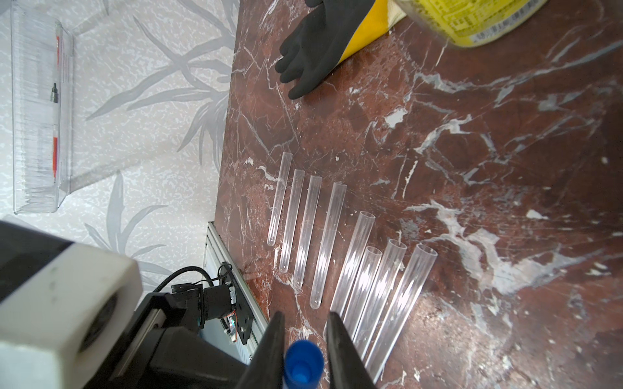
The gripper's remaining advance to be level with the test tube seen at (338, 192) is 165 millimetres.
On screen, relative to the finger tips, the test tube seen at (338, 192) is higher.
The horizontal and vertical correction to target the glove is 38 millimetres to the right and 134 millimetres up.
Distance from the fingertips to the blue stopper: 15 millimetres.
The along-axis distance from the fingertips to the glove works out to 215 millimetres.
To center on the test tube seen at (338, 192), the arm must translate right.
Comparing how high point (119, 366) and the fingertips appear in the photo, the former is lower.
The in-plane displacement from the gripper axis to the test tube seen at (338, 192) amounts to 38 millimetres to the right and 22 millimetres down.
